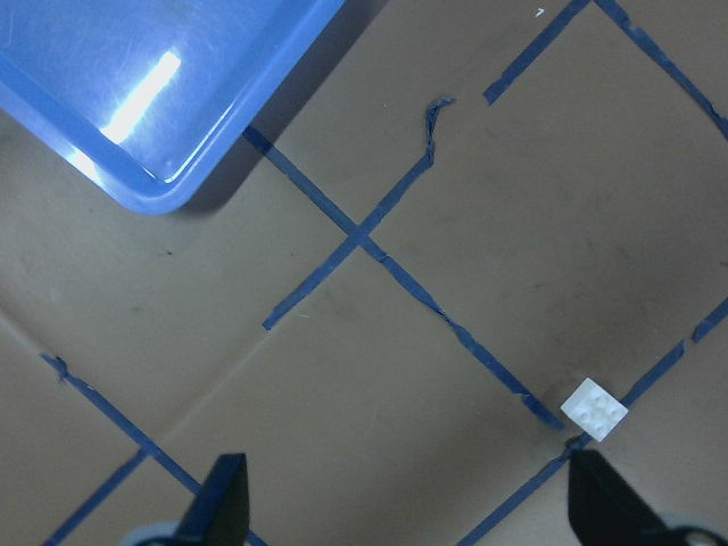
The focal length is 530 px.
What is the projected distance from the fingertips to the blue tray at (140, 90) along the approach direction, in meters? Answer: The remaining forward travel before the fingers are even with the blue tray at (140, 90) is 0.241 m.
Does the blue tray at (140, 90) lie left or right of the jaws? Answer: To reach the blue tray at (140, 90), the hand has to go left.
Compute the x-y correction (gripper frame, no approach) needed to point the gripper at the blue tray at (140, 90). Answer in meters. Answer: The in-plane displacement from the gripper axis to the blue tray at (140, 90) amounts to 0.178 m to the left and 0.170 m up.
